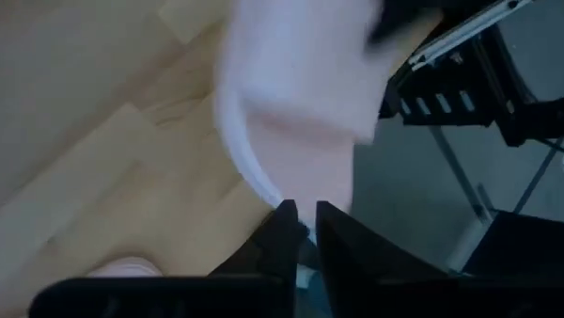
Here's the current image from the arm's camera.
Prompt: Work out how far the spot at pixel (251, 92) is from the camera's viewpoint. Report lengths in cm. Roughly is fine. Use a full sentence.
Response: Relative to the camera, the spot at pixel (251, 92) sits at a depth of 17 centimetres.

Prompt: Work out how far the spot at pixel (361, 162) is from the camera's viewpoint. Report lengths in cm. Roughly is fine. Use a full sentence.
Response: Relative to the camera, the spot at pixel (361, 162) sits at a depth of 142 centimetres.

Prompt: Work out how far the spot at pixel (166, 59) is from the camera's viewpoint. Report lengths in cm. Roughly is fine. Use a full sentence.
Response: Relative to the camera, the spot at pixel (166, 59) sits at a depth of 31 centimetres.

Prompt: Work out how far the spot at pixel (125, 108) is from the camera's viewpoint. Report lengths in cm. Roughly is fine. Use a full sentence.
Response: Relative to the camera, the spot at pixel (125, 108) sits at a depth of 29 centimetres.

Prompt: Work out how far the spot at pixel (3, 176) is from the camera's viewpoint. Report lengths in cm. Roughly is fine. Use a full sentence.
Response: Relative to the camera, the spot at pixel (3, 176) sits at a depth of 25 centimetres.

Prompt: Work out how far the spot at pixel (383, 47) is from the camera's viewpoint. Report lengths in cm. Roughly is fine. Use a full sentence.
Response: Relative to the camera, the spot at pixel (383, 47) sits at a depth of 19 centimetres.

